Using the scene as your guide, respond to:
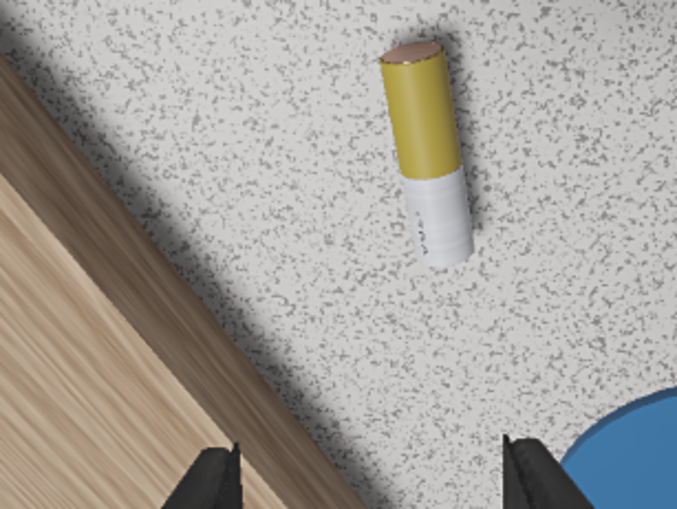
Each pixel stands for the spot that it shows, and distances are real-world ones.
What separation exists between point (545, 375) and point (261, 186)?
9.0cm

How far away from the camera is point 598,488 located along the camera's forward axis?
257 millimetres

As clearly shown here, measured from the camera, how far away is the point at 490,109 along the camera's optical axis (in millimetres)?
211

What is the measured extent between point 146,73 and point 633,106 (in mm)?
111

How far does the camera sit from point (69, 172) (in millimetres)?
222

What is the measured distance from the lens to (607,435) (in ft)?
0.811

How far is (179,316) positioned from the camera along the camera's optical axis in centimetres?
23.6

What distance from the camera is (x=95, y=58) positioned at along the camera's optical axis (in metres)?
0.218

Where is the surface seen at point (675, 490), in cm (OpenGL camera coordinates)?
(9.3, -6.5, -25.4)

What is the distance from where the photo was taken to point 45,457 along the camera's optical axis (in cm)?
28.0

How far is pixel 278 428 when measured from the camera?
254 millimetres

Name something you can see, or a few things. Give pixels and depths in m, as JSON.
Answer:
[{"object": "battery", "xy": [428, 153], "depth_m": 0.203}]

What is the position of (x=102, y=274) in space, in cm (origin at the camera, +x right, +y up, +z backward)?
(-5.4, -0.5, -21.6)
